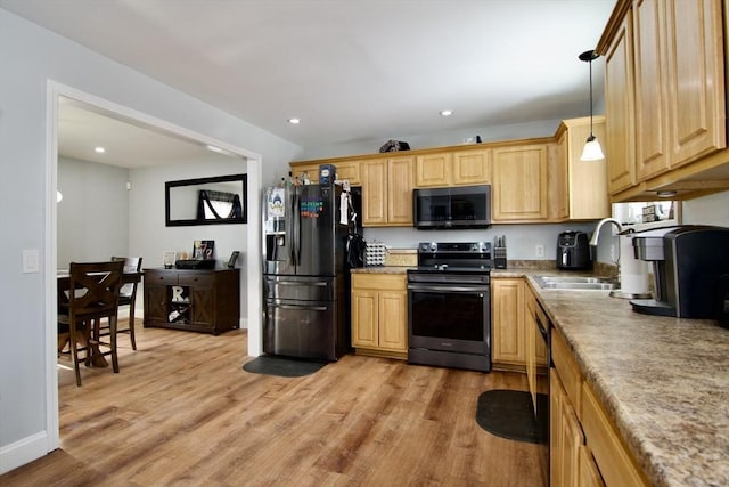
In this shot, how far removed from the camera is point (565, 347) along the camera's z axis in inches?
47.9

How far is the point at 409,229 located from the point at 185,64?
8.72 ft

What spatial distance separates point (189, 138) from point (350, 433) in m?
2.58

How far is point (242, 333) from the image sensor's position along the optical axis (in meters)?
4.86

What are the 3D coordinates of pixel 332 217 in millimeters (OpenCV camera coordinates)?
(-315, -255, 3557)

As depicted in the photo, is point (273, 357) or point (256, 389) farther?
point (273, 357)

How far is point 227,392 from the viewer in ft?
9.46

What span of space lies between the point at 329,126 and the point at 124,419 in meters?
3.11

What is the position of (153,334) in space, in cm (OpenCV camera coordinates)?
(-276, 119, 479)

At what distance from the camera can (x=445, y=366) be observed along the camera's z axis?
337cm

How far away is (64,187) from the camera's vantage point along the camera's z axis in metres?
5.30

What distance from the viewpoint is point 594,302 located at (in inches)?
64.2

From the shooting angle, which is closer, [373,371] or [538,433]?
[538,433]

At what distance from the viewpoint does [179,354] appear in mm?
3939

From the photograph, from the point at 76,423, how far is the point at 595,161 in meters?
4.09

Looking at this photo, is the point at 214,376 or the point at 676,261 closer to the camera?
the point at 676,261

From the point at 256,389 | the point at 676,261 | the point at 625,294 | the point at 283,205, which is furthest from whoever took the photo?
the point at 283,205

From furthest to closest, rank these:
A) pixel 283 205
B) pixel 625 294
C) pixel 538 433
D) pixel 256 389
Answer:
1. pixel 283 205
2. pixel 256 389
3. pixel 538 433
4. pixel 625 294

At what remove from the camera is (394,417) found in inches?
96.0

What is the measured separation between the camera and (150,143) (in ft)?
15.1

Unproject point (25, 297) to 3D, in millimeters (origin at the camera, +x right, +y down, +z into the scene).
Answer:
(-1851, 292, 2000)

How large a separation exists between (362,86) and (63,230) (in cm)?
503

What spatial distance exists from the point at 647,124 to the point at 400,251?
2900mm
